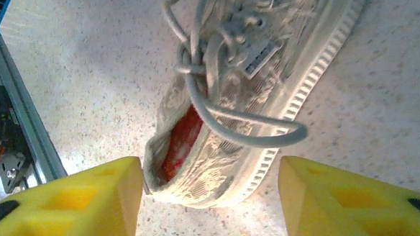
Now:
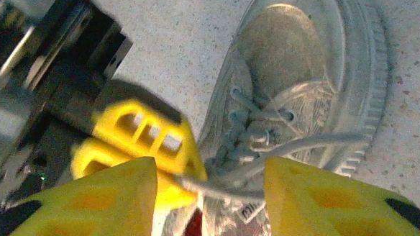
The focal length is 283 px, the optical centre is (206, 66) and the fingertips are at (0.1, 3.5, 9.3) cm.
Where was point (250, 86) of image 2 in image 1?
out of view
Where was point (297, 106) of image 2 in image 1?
out of view
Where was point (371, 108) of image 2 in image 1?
out of view
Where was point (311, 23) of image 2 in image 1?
out of view
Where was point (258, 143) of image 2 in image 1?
[262, 6]
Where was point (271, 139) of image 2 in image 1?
[275, 3]
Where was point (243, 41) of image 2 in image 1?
out of view
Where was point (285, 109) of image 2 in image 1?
out of view
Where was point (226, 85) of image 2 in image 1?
out of view
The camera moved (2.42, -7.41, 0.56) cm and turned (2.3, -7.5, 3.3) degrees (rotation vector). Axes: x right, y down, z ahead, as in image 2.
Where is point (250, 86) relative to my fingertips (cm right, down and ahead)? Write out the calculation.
In image 1: out of view, so can't triangulate
Depth ≈ 17.8 cm
Right of the camera = (x − centre x) × depth ÷ focal length = (250 − 206) × 17.8 ÷ 283 = 2.8 cm
Down from the camera = (y − centre y) × depth ÷ focal length = (86 − 66) × 17.8 ÷ 283 = 1.3 cm
From the fingertips = (right, down, depth) − fingertips = (2.8, 1.3, 17.8) − (0.1, 3.5, 9.3) = (2.7, -2.2, 8.5) cm
Between the fingers? no
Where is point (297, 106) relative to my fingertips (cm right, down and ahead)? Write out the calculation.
In image 1: out of view, so can't triangulate
Depth ≈ 15.2 cm
Right of the camera = (x − centre x) × depth ÷ focal length = (297 − 206) × 15.2 ÷ 283 = 4.9 cm
Down from the camera = (y − centre y) × depth ÷ focal length = (106 − 66) × 15.2 ÷ 283 = 2.1 cm
From the fingertips = (right, down, depth) − fingertips = (4.9, 2.1, 15.2) − (0.1, 3.5, 9.3) = (4.8, -1.4, 5.9) cm
Between the fingers? no
